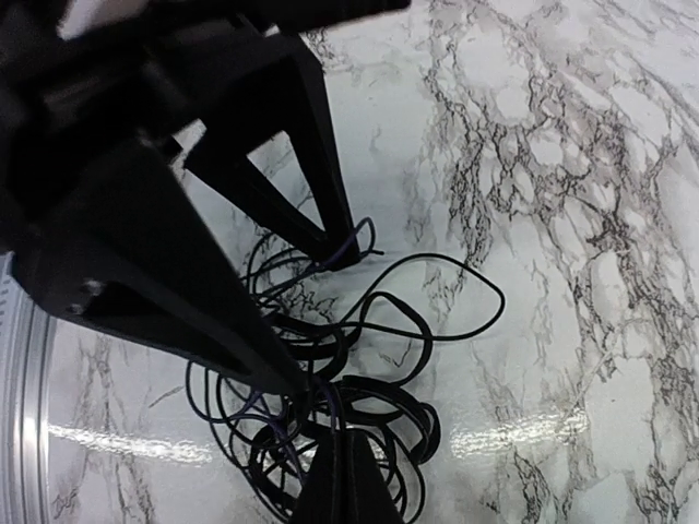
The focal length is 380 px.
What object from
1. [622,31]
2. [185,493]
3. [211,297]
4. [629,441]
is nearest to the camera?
[211,297]

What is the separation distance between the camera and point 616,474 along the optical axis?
125 mm

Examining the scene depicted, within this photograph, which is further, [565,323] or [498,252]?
[498,252]

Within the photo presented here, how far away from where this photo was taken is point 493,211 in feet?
0.63

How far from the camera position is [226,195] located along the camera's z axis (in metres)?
0.15

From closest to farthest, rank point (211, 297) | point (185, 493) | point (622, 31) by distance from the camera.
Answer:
point (211, 297) → point (185, 493) → point (622, 31)

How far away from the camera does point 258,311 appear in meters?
0.09

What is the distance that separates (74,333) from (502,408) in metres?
0.28

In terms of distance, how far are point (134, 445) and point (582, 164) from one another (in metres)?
0.32

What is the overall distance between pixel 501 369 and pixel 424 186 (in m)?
0.11

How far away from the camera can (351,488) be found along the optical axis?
68mm

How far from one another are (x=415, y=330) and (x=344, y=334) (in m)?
0.04

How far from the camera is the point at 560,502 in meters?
0.13

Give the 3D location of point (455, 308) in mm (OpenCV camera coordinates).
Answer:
(57, 24, 178)

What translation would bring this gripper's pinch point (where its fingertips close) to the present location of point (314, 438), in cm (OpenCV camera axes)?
(-1.3, 2.6, 5.7)

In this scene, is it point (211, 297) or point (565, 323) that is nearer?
point (211, 297)

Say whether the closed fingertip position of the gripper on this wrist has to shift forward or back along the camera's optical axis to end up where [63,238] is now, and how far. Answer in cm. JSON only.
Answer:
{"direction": "back", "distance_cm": 4.0}

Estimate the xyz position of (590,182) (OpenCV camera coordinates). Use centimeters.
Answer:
(14.7, -4.5, 18.5)

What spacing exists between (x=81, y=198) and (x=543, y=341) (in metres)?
0.18

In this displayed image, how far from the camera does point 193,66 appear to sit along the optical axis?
0.07 metres

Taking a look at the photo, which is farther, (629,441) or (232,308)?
(629,441)

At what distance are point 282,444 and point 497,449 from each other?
0.10m

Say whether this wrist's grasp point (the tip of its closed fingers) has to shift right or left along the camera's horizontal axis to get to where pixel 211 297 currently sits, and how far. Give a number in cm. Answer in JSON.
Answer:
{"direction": "left", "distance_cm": 2.7}

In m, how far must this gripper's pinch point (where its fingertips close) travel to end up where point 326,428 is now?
0.06

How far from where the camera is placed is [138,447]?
0.18m

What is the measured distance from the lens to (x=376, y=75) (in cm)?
25.5

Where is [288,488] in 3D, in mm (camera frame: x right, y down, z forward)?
(-25, 111, 157)
